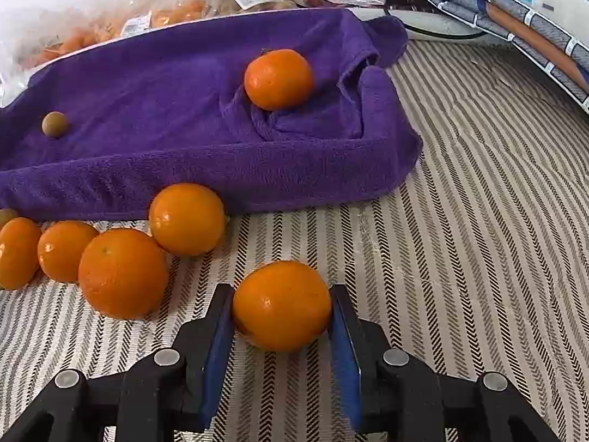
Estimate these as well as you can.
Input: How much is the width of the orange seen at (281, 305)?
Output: Approx. 3.1 centimeters
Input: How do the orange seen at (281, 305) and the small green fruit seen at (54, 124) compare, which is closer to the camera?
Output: The orange
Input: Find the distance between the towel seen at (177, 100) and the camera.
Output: Approx. 23.8 centimeters
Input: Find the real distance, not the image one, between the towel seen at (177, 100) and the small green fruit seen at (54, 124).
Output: Approx. 11.3 centimeters
